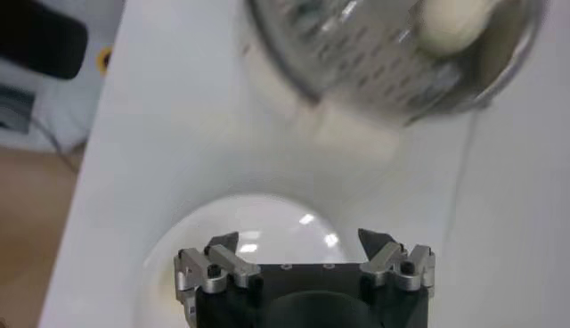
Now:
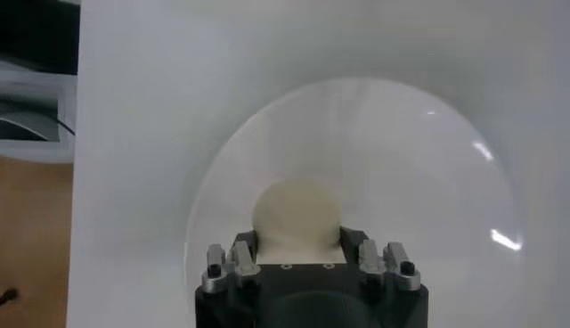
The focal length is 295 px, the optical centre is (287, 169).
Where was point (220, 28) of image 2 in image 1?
[189, 139]
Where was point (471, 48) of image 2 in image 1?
[351, 179]
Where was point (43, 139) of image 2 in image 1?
[11, 128]
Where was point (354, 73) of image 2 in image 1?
[271, 183]
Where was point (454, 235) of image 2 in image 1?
hidden
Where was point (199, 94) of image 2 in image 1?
[165, 180]
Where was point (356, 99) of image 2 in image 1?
[266, 205]
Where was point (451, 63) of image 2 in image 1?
[335, 187]
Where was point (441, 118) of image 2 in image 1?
[316, 225]
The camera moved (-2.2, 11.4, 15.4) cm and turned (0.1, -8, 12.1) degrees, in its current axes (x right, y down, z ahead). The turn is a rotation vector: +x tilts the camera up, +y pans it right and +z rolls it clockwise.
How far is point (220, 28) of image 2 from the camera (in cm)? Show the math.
In image 1: (189, 139)
Lens distortion: small
Without the rotation = (189, 139) rotated by (-0.1, 8, -12.1) degrees = (229, 157)
Disparity in y = 157 − 28 = 129 px
Pixels from centre = 157 − 169 = -12 px
Depth = (focal length × move down − pixels from centre × move ahead) / disparity = (295 × 11.4 − (-12) × 15.4) / 129 = (3363 − (-184.8)) / 129 = 3547.8 / 129 = 27.5 cm
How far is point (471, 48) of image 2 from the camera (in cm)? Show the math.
In image 1: (351, 179)
Lens distortion: small
Without the rotation = (351, 179) rotated by (-0.1, 8, -12.1) degrees = (396, 161)
Disparity in y = 161 − 48 = 113 px
Pixels from centre = 161 − 169 = -8 px
Depth = (focal length × move down − pixels from centre × move ahead) / disparity = (295 × 11.4 − (-8) × 15.4) / 113 = (3363 − (-123.2)) / 113 = 3486.2 / 113 = 30.9 cm
